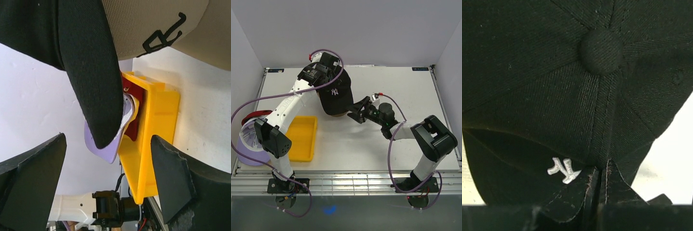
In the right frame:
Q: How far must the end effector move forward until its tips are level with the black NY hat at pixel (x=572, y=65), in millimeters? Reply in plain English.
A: Along the tool axis, the black NY hat at pixel (x=572, y=65) sits beyond the tool tip by 30 mm.
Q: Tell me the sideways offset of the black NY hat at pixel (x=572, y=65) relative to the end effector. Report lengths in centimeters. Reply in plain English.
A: Seen from the wrist camera, the black NY hat at pixel (x=572, y=65) is offset from the fingertips by 1.5 cm left.
